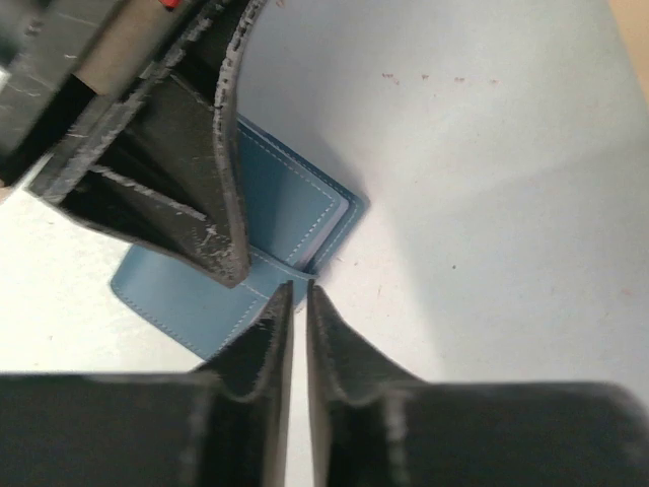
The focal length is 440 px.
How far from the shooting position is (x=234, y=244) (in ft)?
0.56

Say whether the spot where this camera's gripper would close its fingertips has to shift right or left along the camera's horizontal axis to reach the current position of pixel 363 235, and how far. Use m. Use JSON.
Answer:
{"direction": "right", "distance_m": 0.028}

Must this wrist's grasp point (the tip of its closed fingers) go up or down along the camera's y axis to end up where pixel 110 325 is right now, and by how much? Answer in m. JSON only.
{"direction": "down", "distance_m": 0.028}

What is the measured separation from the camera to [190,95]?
5.13 inches

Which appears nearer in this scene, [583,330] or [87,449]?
[87,449]

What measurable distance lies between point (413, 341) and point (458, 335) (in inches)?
0.91

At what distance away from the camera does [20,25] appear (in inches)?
4.06

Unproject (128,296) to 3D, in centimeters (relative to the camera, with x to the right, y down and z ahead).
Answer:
(-9.3, 2.5, 20.3)

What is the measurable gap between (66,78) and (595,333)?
0.814ft

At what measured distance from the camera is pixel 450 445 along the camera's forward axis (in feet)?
0.10

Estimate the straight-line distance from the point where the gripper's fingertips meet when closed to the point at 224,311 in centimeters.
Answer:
6.8

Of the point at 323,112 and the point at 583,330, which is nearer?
the point at 323,112

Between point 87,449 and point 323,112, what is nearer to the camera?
point 87,449

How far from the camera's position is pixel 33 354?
0.782 feet

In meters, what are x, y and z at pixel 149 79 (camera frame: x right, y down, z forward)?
(-0.048, -0.045, 0.116)

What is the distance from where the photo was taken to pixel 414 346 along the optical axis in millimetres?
229

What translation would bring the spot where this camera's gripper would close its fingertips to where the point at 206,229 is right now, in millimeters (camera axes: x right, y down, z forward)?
(-36, -22, 15)

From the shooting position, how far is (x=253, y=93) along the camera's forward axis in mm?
199

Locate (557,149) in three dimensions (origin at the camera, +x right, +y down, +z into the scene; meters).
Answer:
(0.105, -0.042, 0.202)

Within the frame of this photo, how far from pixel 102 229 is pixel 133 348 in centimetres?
11.2

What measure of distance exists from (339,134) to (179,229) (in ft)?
0.28

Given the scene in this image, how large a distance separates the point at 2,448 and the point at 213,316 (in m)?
0.18

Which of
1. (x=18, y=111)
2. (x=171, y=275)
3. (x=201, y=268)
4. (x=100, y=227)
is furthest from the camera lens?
(x=171, y=275)

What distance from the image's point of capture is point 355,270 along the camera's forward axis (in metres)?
0.22

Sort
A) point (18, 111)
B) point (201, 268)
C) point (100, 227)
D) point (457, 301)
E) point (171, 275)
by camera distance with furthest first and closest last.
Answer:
point (457, 301)
point (171, 275)
point (201, 268)
point (100, 227)
point (18, 111)

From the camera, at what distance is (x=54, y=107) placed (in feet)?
0.37

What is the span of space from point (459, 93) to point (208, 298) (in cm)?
14.7
